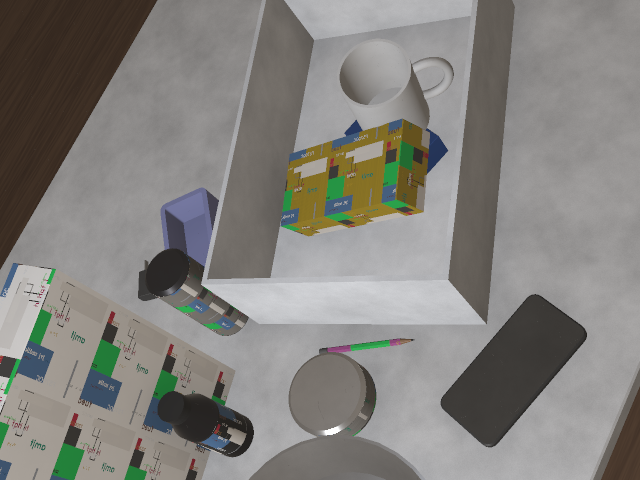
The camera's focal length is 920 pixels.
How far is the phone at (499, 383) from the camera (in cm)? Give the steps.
Actual size ≈ 14.2 cm
Edge pixels: (463, 427), (561, 312)
Size in the image = √((561 - 463)² + (427 - 312)²) = 151 px
Distance from the camera = focal length · actual size / size in the image = 920 · 14.2 / 151 = 86.5 cm
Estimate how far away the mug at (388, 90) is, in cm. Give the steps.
Actual size ≈ 8.0 cm
Edge pixels: (377, 126), (403, 49)
Size in the image = √((403 - 377)² + (126 - 49)²) = 81 px
Distance from the camera = focal length · actual size / size in the image = 920 · 8.0 / 81 = 90.9 cm
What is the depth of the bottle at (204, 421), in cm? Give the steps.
Actual size ≈ 4.4 cm
Edge pixels: (195, 442), (215, 401)
Size in the image = √((215 - 195)² + (442 - 401)²) = 46 px
Distance from the camera = focal length · actual size / size in the image = 920 · 4.4 / 46 = 88.0 cm
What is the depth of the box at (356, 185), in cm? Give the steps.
Actual size ≈ 9.4 cm
Edge pixels: (346, 136), (364, 224)
Size in the image = √((364 - 346)² + (224 - 136)²) = 90 px
Distance from the camera = focal length · actual size / size in the image = 920 · 9.4 / 90 = 96.1 cm
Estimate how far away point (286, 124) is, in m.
1.08
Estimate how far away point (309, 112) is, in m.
1.11
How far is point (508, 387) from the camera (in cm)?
85.7
